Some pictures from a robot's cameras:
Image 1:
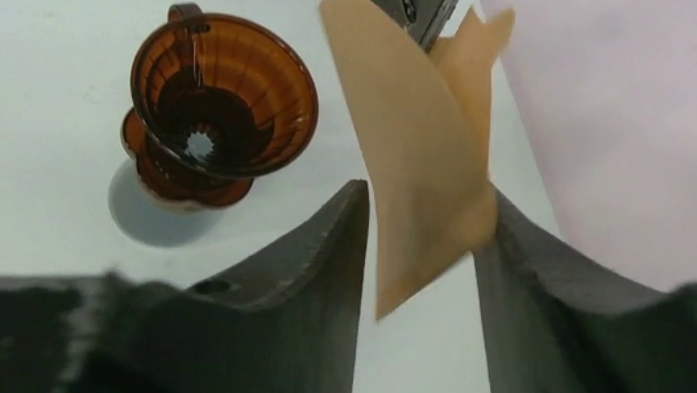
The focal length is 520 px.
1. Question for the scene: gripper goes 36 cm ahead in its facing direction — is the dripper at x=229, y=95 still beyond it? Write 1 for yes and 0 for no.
0
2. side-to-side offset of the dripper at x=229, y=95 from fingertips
Left: 12.9 cm.
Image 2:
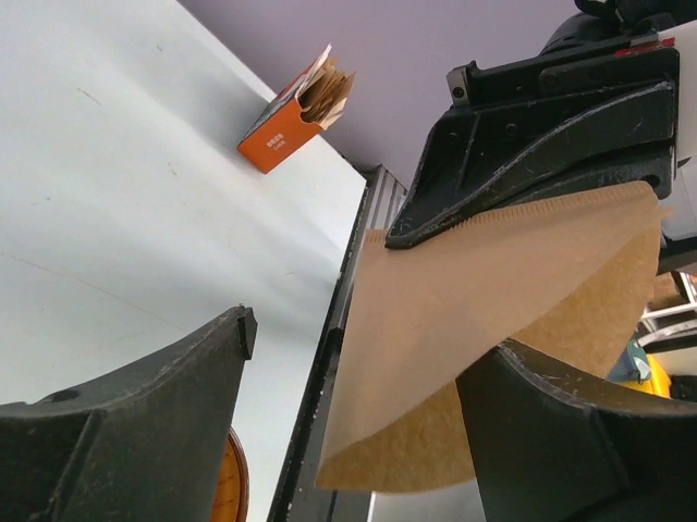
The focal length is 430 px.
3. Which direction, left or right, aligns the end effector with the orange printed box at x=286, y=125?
Left.
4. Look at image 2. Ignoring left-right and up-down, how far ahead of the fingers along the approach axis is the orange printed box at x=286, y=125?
About 40.1 cm.
